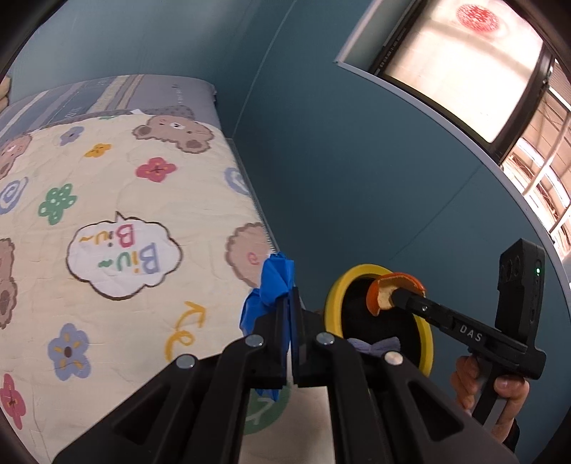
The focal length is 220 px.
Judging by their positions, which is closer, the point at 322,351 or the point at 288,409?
the point at 322,351

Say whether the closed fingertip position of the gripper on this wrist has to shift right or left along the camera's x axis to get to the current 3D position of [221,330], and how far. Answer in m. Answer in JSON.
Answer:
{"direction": "left", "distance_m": 0.080}

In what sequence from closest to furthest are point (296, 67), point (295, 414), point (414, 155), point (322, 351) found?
1. point (322, 351)
2. point (295, 414)
3. point (414, 155)
4. point (296, 67)

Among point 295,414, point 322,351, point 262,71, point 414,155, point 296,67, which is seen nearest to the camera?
point 322,351

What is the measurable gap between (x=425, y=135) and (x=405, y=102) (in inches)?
4.92

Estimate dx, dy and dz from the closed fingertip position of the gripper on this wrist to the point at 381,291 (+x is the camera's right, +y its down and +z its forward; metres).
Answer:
(0.091, 0.011, 0.059)

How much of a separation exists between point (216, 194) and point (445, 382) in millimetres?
734

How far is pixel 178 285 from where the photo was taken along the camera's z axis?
26.9cm

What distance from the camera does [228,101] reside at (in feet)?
4.431

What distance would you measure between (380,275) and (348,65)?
770 mm

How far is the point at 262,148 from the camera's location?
120.4cm

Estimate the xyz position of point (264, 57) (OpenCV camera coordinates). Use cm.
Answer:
(-14.5, -130.7, 113.0)

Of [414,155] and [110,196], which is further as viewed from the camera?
[414,155]

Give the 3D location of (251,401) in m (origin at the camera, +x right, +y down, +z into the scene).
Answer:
(-0.039, 0.186, 0.207)

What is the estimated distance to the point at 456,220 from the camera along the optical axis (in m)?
0.399

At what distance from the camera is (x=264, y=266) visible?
0.124 meters

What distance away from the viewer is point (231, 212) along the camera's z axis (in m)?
0.389

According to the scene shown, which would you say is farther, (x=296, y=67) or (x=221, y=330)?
(x=296, y=67)

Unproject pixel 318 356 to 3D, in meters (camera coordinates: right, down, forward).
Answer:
(0.012, 0.043, 0.074)

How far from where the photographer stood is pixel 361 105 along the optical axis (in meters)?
0.599

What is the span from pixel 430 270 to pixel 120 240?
65.8 centimetres

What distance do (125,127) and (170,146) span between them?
6.65 inches

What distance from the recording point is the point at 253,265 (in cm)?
33.9

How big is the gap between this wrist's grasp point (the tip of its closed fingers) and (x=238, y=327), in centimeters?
16.5

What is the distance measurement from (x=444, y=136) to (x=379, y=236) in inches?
13.66

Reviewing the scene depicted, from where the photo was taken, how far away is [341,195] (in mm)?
724

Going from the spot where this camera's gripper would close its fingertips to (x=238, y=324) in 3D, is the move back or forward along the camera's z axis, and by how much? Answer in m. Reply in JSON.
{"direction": "forward", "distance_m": 0.137}
